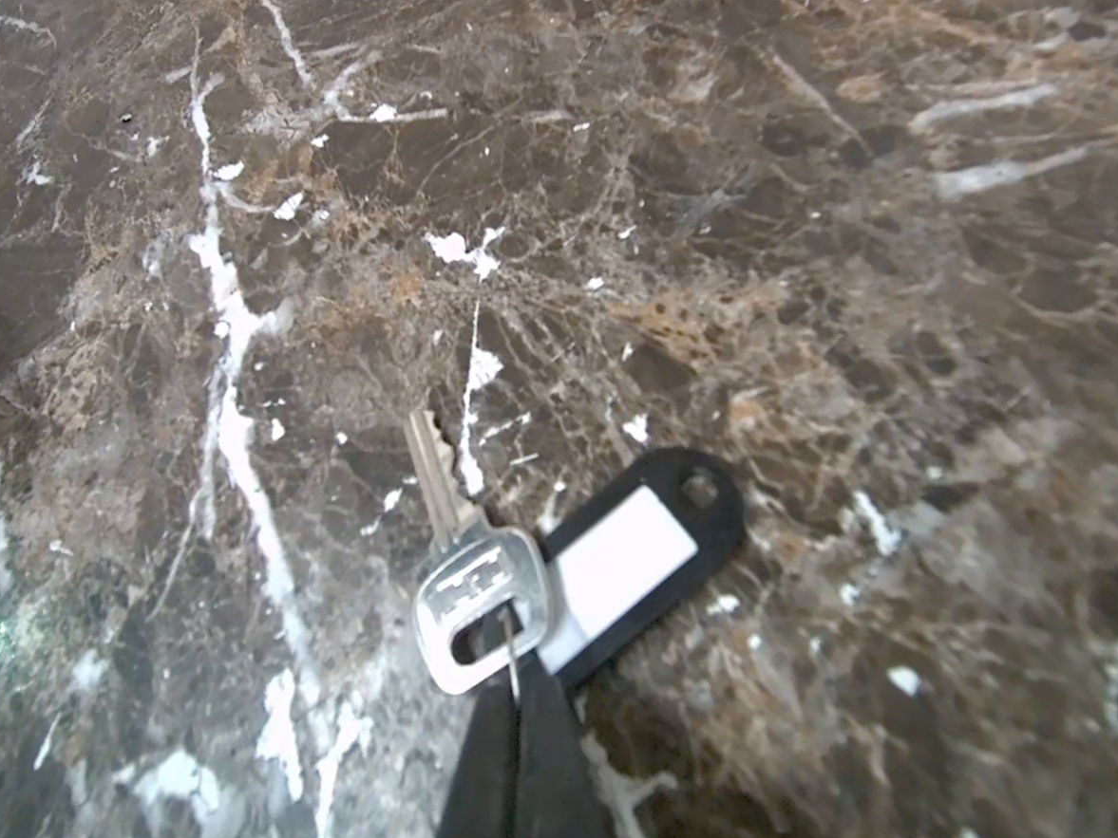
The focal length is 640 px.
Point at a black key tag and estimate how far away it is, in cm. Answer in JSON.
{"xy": [638, 547], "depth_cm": 10.4}
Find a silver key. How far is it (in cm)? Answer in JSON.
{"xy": [493, 570], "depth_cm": 11.0}
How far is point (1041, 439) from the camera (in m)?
0.093
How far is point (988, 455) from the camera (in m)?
0.094
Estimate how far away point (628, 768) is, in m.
0.092
